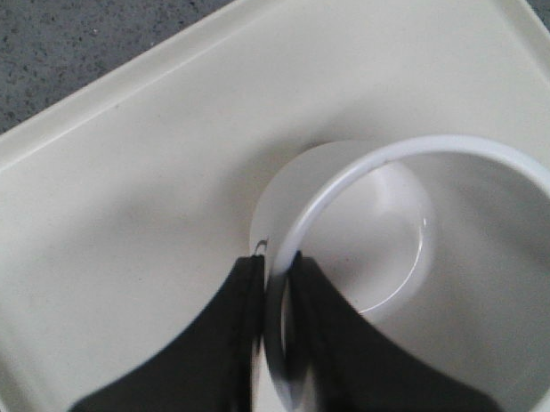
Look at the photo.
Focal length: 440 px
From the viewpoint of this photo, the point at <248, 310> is 9.1 centimetres away.
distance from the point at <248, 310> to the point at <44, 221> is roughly 14.9 centimetres
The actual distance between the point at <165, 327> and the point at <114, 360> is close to 2.6 centimetres.
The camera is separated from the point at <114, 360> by 19.9 centimetres.
